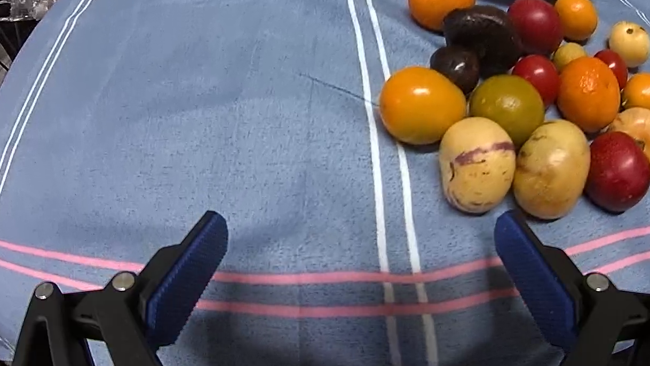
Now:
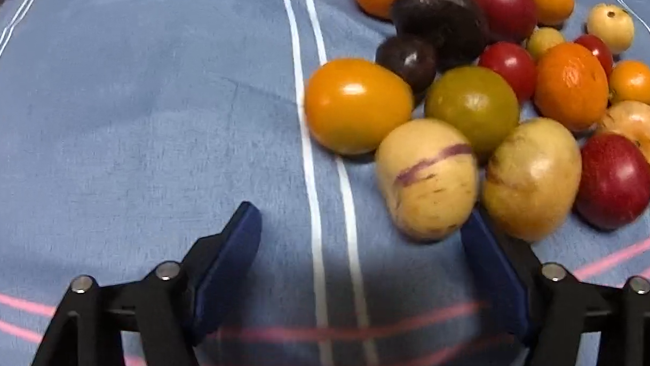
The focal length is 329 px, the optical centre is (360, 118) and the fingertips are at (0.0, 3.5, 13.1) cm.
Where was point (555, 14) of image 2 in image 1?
[580, 31]
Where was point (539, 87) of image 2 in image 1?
[561, 93]
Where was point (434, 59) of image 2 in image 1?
[478, 67]
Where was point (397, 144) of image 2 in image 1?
[459, 136]
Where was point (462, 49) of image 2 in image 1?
[500, 59]
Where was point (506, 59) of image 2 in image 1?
[535, 69]
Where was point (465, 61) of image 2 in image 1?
[502, 69]
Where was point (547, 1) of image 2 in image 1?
[573, 19]
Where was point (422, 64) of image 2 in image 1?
[469, 71]
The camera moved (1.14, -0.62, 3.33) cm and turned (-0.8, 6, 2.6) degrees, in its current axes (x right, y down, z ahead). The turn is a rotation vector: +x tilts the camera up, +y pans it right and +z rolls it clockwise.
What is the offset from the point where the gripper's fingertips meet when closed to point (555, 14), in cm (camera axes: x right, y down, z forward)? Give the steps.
Match in image 1: (580, 31)
Lens distortion: too large to triangulate
Depth by eye ≈ 18.3 cm
Right of the camera ≈ 13.0 cm
Down from the camera ≈ -6.9 cm
From the fingertips = (right, down, depth) − fingertips = (13.0, -6.9, 18.3) − (0.0, 3.5, 13.1) = (13.0, -10.4, 5.2) cm
Would closing now pinch that exact spot? no
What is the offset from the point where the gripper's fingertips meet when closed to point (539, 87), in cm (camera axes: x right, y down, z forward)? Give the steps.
Match in image 1: (561, 93)
Lens distortion: too large to triangulate
Depth by eye ≈ 14.1 cm
Right of the camera ≈ 8.7 cm
Down from the camera ≈ -1.5 cm
From the fingertips = (right, down, depth) − fingertips = (8.7, -1.5, 14.1) − (0.0, 3.5, 13.1) = (8.7, -5.0, 1.0) cm
Would closing now pinch that exact spot? no
